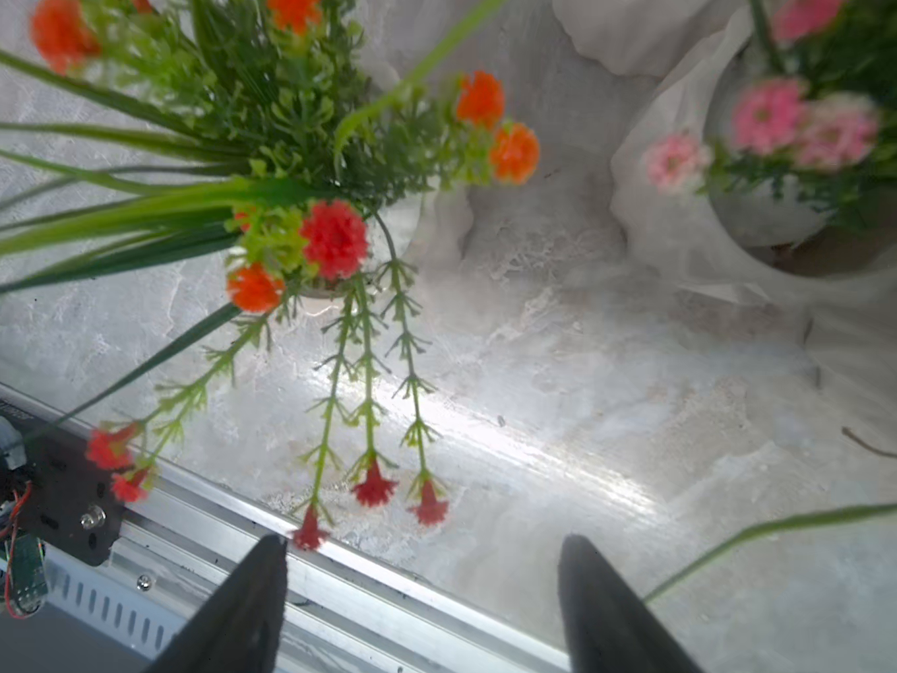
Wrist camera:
Looking down the gripper's axis, the fingertips are behind the black bracket @ column 57, row 479 by 15 centimeters.
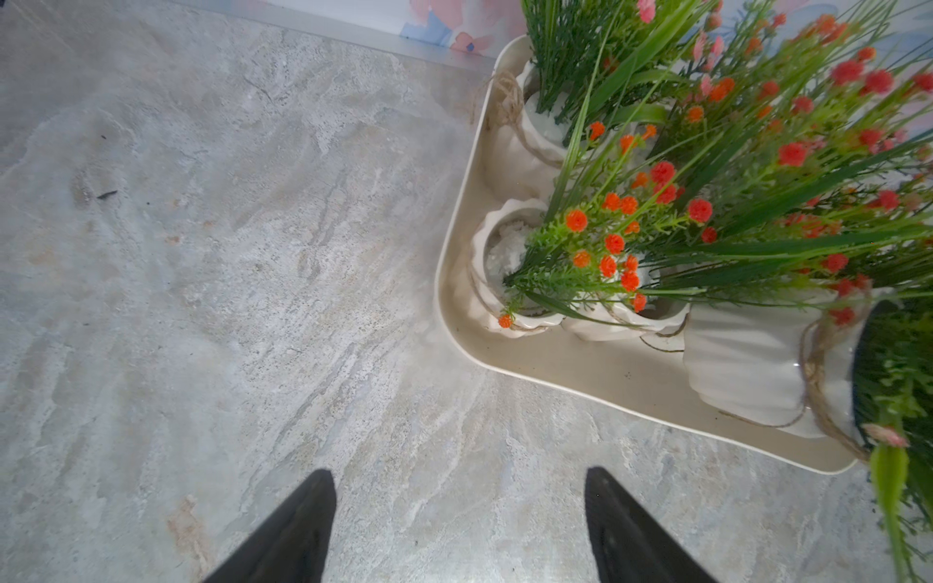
Looking down the gripper's axis, the fingertips are behind the tilted pot @ column 746, row 364 by 10 centimeters.
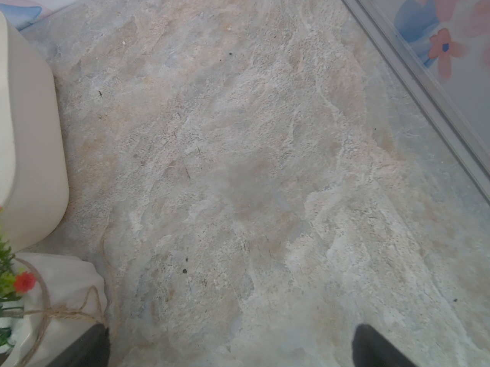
Looking down the gripper's axis, the fingertips are behind the red-blossomed pot @ column 58, row 287 by 10 centimeters.
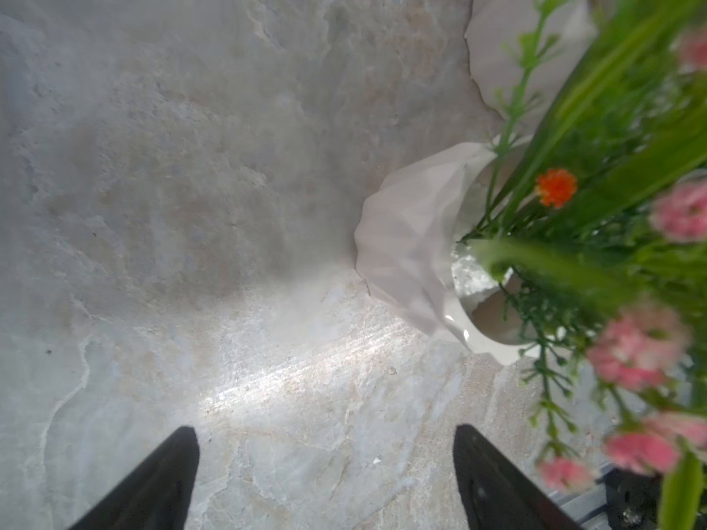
Looking down the gripper's axis, the fingertips are behind the pink pot @ column 408, row 256 by 5 centimeters.
